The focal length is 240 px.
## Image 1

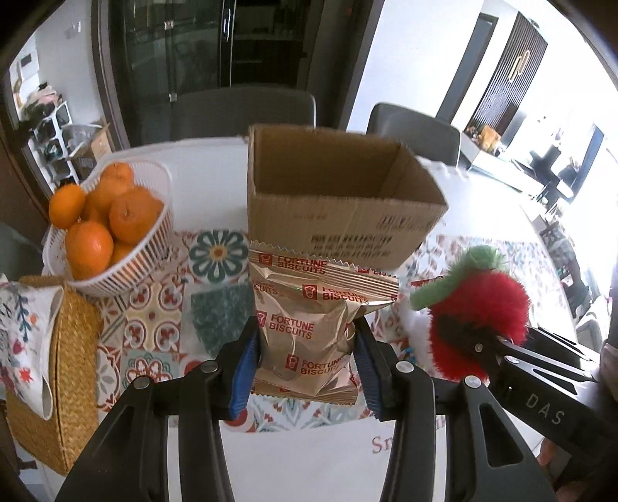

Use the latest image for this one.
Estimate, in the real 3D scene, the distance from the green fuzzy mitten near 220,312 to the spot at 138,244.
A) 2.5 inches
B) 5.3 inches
B
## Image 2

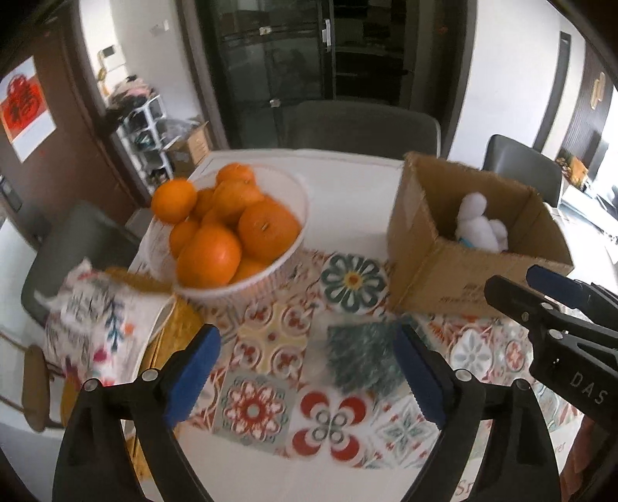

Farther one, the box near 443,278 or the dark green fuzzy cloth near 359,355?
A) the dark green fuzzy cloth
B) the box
A
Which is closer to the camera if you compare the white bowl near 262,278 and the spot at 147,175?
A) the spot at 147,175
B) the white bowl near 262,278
B
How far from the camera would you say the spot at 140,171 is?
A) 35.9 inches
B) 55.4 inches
B
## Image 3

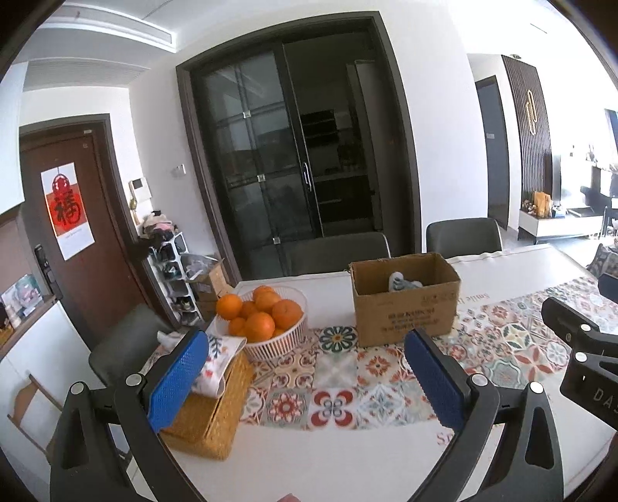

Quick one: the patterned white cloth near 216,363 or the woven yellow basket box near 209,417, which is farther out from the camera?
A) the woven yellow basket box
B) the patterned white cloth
B
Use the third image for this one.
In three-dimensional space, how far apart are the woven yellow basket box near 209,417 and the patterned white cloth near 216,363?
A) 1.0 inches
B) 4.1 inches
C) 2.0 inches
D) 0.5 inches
B
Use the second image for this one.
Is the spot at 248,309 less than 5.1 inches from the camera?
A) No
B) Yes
A
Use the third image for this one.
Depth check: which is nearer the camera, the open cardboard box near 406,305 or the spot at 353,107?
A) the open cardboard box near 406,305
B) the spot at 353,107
A
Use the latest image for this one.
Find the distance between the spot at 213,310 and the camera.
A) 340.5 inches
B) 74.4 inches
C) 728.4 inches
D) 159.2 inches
B
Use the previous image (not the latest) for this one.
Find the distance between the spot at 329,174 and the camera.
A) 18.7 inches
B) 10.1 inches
A
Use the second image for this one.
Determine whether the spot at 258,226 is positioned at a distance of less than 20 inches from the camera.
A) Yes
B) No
A
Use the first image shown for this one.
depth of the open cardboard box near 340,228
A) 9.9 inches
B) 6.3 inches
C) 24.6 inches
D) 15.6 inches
A
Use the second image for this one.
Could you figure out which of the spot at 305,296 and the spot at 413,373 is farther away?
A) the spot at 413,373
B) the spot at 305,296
B
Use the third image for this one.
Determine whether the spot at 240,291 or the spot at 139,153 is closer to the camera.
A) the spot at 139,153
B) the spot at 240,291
B
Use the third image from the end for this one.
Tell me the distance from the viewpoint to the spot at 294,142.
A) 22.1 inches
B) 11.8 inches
B
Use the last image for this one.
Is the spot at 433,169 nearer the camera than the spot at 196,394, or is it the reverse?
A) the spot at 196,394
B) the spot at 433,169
A
